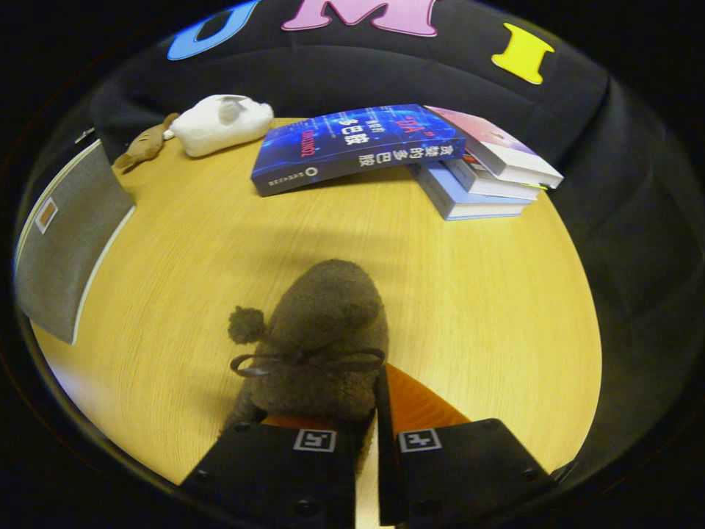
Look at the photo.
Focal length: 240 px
Question: Estimate the camera's range to the spot at (259, 137). In mm, please.
Answer: Approximately 366 millimetres

Question: Which sits in front relative to the camera, the spot at (283, 144) or the spot at (483, 117)?
Answer: The spot at (283, 144)

Question: Who's farther from the camera here, the spot at (452, 108) or the spot at (299, 258)?
Answer: The spot at (452, 108)

